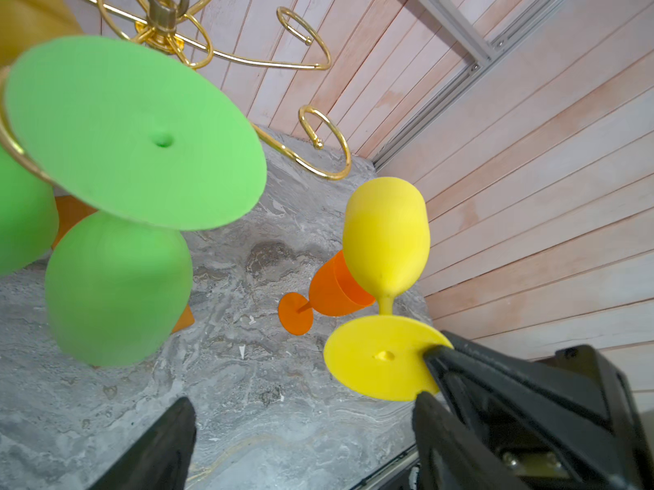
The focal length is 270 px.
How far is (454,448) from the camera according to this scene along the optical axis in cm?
7.1

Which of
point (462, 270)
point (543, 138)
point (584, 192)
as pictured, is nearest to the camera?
point (584, 192)

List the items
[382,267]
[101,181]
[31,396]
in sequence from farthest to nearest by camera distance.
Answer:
1. [31,396]
2. [382,267]
3. [101,181]

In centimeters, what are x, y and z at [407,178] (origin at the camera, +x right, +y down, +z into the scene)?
(24.7, -19.4, 89.0)

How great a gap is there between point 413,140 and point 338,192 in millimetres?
318

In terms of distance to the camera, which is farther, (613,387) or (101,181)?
(613,387)

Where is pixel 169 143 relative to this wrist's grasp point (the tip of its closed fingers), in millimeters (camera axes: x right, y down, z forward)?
(-48, -85, -1)

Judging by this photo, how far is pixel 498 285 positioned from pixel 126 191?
0.807 meters

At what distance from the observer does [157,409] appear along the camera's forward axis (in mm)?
318

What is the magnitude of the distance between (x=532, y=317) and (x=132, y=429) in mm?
786

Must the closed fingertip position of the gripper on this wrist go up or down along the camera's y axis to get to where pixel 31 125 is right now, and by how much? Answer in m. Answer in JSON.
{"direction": "up", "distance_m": 0.081}

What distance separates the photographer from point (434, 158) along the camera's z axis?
0.827 metres

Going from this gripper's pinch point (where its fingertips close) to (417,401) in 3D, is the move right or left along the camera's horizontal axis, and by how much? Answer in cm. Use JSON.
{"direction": "right", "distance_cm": 3.8}

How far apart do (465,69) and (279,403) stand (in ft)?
2.770

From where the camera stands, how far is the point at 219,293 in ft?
1.401

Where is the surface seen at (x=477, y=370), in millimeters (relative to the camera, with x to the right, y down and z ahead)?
(72, 57, 137)

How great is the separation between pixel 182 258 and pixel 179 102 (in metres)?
0.091

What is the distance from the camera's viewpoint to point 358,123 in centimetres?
79.7

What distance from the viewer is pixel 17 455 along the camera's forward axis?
236 mm

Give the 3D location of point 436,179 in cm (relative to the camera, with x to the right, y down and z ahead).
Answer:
(31.0, -17.4, 82.5)

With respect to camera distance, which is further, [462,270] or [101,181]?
[462,270]

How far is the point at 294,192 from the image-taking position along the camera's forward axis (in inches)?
25.00

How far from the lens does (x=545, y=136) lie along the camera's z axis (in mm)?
649

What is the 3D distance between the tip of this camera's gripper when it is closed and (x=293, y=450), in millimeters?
385

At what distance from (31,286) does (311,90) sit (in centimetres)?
61.5

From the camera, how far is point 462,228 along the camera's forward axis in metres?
0.776

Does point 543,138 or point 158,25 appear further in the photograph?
point 543,138
